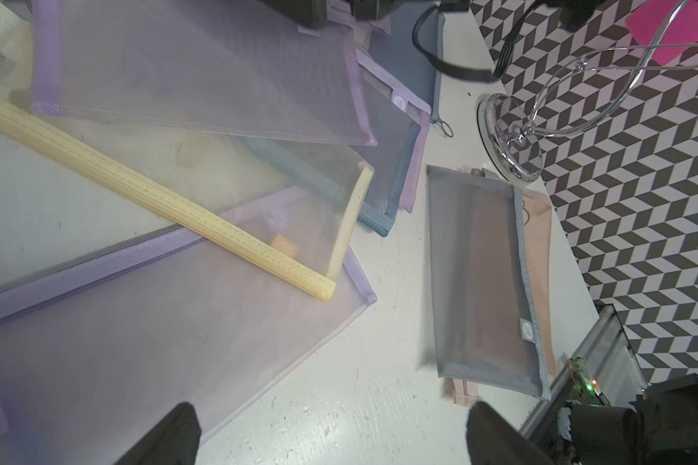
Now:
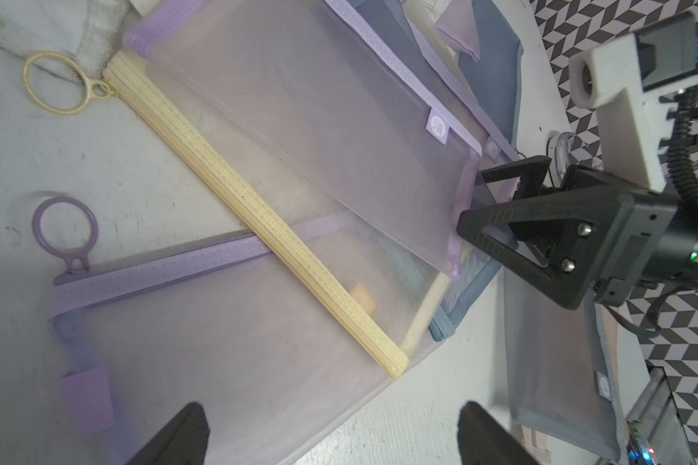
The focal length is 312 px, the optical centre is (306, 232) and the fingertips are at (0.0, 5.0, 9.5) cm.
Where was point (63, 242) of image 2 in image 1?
out of view
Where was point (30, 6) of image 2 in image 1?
out of view
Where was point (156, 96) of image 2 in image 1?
[30, 121]
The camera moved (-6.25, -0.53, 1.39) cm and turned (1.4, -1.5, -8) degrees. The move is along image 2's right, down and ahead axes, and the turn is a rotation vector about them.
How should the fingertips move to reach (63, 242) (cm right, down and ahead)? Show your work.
Same point in image 1: out of view, so can't triangulate
Depth ≈ 13.9 cm
Right of the camera = (x - centre x) · depth / focal length = (63 - 306) · 13.9 / 312 = -10.8 cm
Down from the camera = (y - centre y) · depth / focal length = (242 - 232) · 13.9 / 312 = 0.4 cm
Offset = (right, down, depth) - fingertips = (-10.8, 0.4, 13.9) - (0.0, 5.0, 9.5) = (-10.8, -4.6, 4.4) cm
Between the fingers? no
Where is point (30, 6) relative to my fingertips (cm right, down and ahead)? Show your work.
Same point in image 1: out of view, so can't triangulate
Depth ≈ 14.3 cm
Right of the camera ≈ -12.8 cm
Down from the camera ≈ -9.8 cm
Offset = (right, down, depth) - fingertips = (-12.8, -9.8, 14.3) - (0.0, 5.0, 9.5) = (-12.8, -14.8, 4.8) cm
Between the fingers? no
